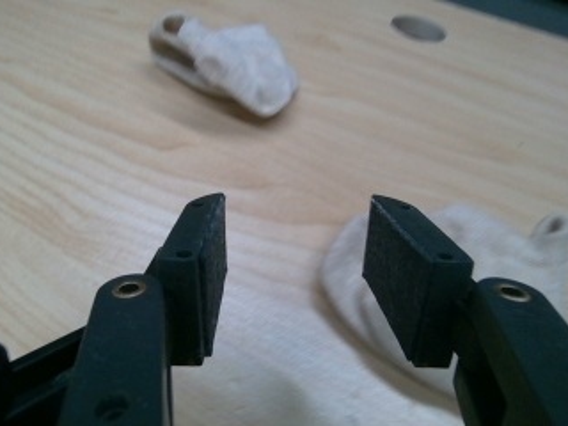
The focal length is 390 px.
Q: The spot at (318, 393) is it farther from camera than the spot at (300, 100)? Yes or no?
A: No
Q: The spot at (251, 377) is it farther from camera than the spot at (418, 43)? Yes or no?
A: No
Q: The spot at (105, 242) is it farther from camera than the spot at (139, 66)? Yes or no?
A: No
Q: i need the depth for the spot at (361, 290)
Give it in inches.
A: 6.2in
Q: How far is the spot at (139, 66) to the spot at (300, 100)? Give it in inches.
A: 4.1in
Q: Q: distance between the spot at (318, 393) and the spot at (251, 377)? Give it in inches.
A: 0.9in
